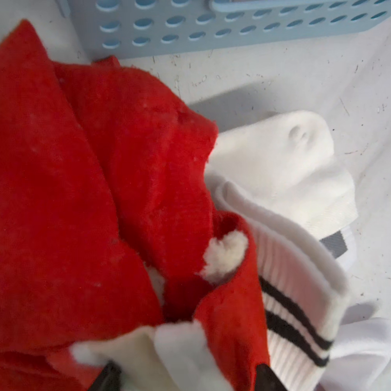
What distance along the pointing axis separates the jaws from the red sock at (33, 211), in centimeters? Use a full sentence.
Along where the gripper points, the separation between its tips and the red sock at (33, 211) is 1 centimeter.
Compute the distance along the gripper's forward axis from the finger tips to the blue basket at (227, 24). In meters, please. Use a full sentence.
In the pointing direction, the distance still to close between the jaws and the blue basket at (227, 24) is 0.10 meters.
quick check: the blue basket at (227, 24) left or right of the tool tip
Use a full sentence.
To center on the blue basket at (227, 24), the arm must translate right.
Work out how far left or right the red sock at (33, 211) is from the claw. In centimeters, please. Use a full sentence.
Taken left-right from the claw, the red sock at (33, 211) is located 5 centimeters left.
